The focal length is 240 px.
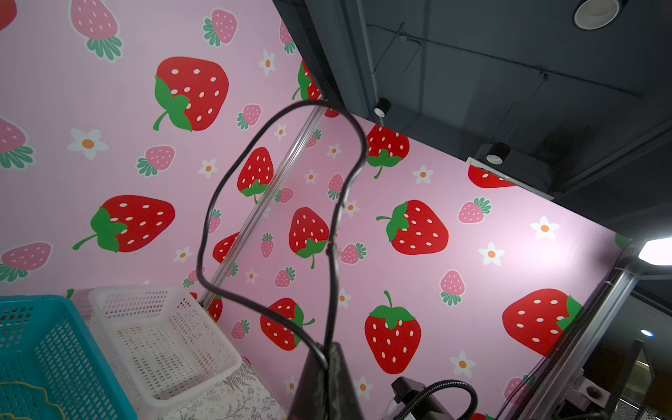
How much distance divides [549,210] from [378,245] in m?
0.478

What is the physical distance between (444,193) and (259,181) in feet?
2.202

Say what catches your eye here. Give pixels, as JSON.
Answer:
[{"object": "black cable", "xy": [364, 150]}]

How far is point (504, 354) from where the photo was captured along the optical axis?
638 mm

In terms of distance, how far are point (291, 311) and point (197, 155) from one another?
1.897 ft

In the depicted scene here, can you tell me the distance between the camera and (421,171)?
0.788 m

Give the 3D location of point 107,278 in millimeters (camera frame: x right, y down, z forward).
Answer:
(-605, 148, 648)

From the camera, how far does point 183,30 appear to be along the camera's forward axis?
52.2 centimetres

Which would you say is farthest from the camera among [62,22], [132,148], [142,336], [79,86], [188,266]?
[188,266]

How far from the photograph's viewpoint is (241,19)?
605mm

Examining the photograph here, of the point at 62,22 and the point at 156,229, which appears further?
the point at 156,229

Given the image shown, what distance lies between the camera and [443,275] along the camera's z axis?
71.4cm

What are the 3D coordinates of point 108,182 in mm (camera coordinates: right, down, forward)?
(-509, -85, 548)

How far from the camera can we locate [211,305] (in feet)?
3.286

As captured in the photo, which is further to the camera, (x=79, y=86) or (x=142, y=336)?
(x=142, y=336)

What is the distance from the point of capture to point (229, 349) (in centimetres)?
68.3

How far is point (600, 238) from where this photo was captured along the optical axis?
0.608 m

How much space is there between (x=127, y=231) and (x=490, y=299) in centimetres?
102.1
